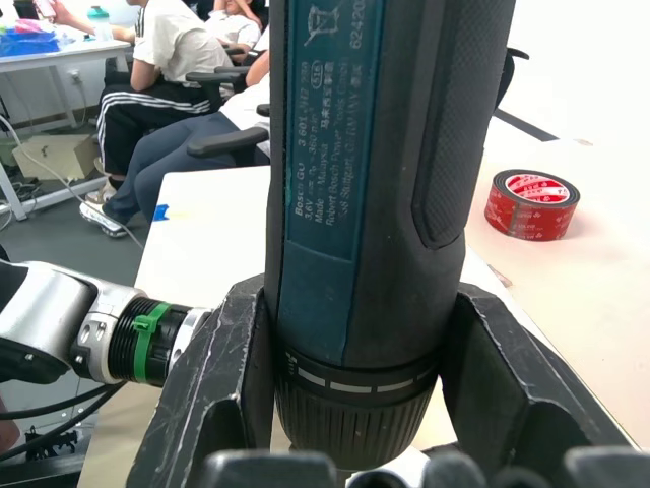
In camera coordinates, pixel (311, 279) has a depth of 7 cm.
As for pixel (524, 189) and pixel (624, 371), the farther away is pixel (524, 189).
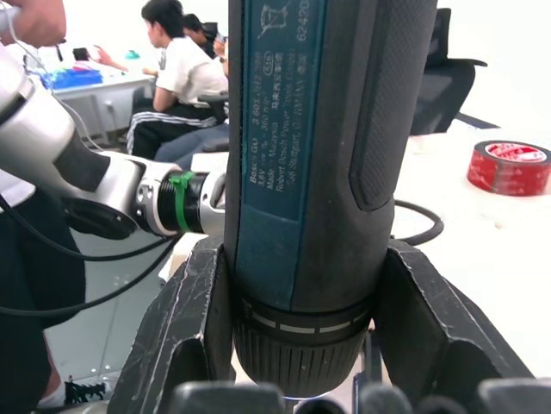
In camera coordinates, pixel (488, 151) has a depth of 51 cm.
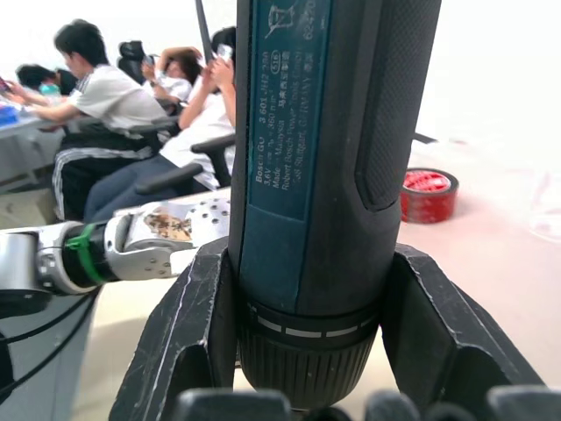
In camera coordinates, pixel (344, 342) has a depth of 8 cm.
